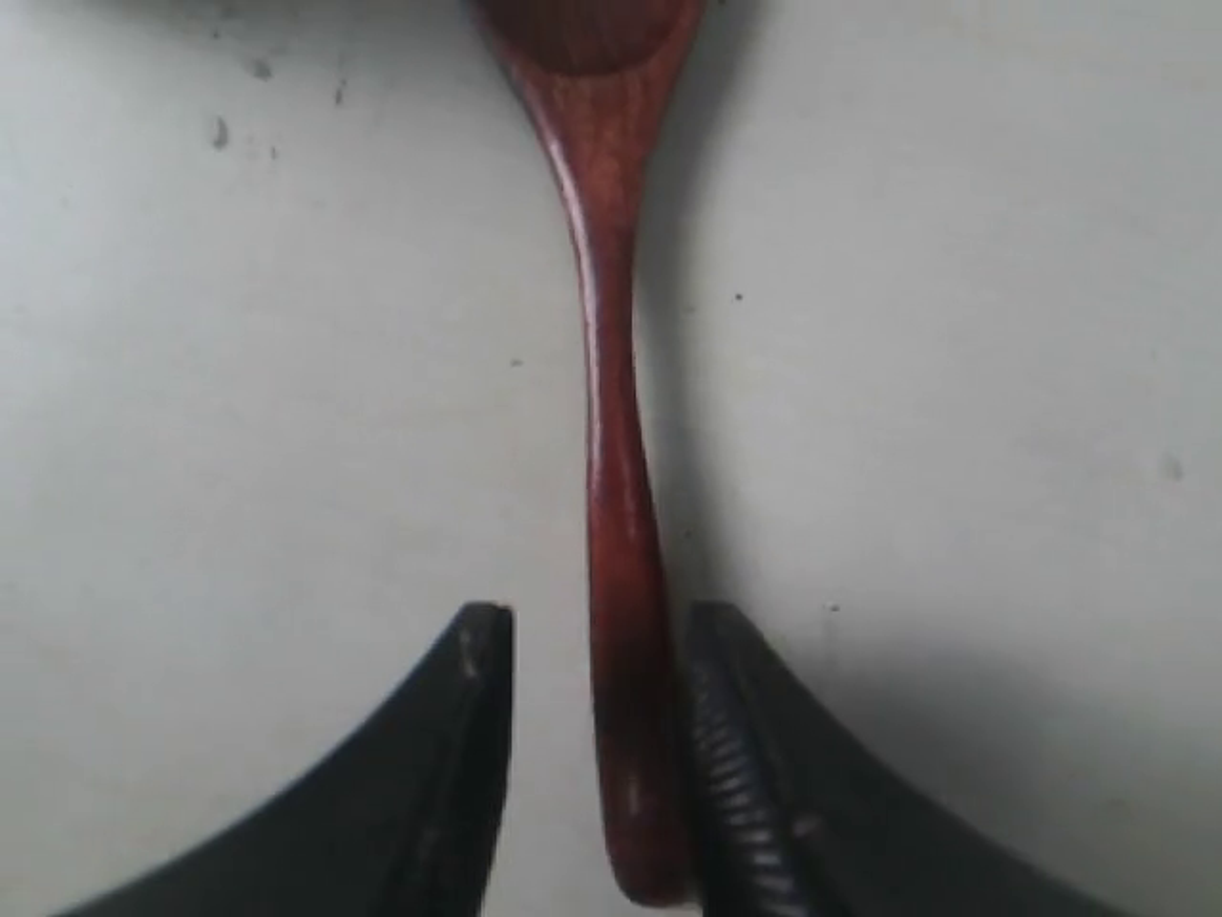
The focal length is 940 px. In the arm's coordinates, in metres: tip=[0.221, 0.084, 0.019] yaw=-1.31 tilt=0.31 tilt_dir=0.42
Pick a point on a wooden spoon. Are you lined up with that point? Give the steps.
Wooden spoon: pixel (592, 65)
Where the gripper would land: (610, 619)
Offset right in the picture ≈ -0.004 m
Offset up in the picture ≈ 0.084 m
Picture right, in the arm's axes = (cos(yaw), sin(yaw)) = (cos(-1.31), sin(-1.31)) = (0.258, -0.966)
Picture up, in the arm's axes = (-sin(yaw), cos(yaw)) = (0.966, 0.258)
Move = offset right * picture right + offset up * picture up = -0.004 * (0.258, -0.966) + 0.084 * (0.966, 0.258) = (0.080, 0.026) m
New position = tip + move = (0.221, 0.084) + (0.080, 0.026) = (0.301, 0.110) m
Distance to move = sqrt(0.080^2 + 0.026^2) = 0.084 m
Lined up (within 0.02 m)? 0.084 >= 0.02, so no
